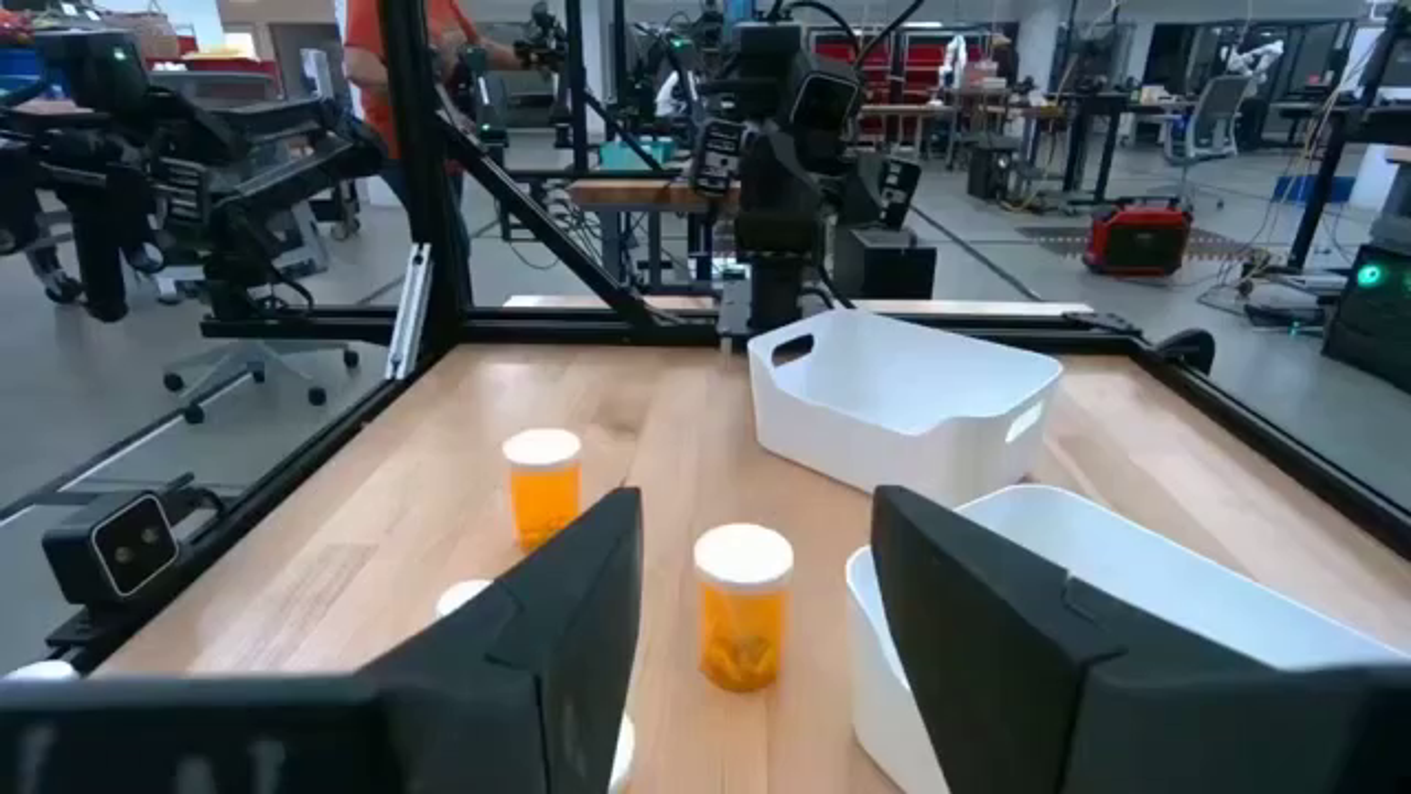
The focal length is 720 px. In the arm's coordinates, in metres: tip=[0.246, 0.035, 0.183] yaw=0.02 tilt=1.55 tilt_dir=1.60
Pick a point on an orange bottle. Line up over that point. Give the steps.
Orange bottle: at (741, 605)
Spot straight below the gripper: below the picture
Offset right in the picture ~ 0.004 m
Offset up in the picture ~ 0.165 m
Picture right, in the arm's axes = (cos(yaw), sin(yaw)) = (cos(0.02), sin(0.02)) = (1.000, 0.020)
Picture up, in the arm's axes = (-sin(yaw), cos(yaw)) = (-0.020, 1.000)
Move = offset right * picture right + offset up * picture up = 0.004 * (1.000, 0.020) + 0.165 * (-0.020, 1.000) = (0.001, 0.165) m
Target = tip + move = (0.246, 0.035) + (0.001, 0.165) = (0.247, 0.200) m
Distance to move = sqrt(0.001**2 + 0.165**2) = 0.165 m
Already lined up (within 0.02 m)? 0.165 >= 0.02, so no
